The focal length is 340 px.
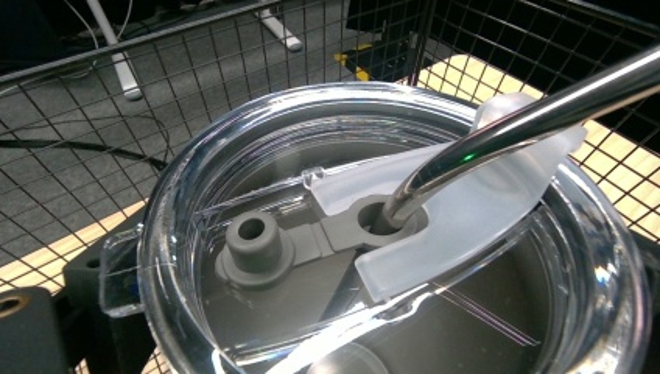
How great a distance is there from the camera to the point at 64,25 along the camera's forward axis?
1.559 m

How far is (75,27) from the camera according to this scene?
158.1cm

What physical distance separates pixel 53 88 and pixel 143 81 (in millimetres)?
377

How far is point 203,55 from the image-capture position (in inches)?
64.24

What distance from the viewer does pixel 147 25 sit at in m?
1.778

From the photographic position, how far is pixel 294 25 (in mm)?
1837

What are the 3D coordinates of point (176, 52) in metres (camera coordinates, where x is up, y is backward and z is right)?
(0.662, -1.646, -0.752)

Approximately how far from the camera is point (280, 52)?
1611 millimetres

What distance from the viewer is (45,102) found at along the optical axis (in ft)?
4.545

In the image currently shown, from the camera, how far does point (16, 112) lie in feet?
4.396

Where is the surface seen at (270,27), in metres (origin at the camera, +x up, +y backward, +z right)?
(0.830, -1.745, -0.312)

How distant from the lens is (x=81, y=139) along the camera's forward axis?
1245 mm

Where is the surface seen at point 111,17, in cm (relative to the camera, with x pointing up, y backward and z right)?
(82.0, -162.0, -105.9)
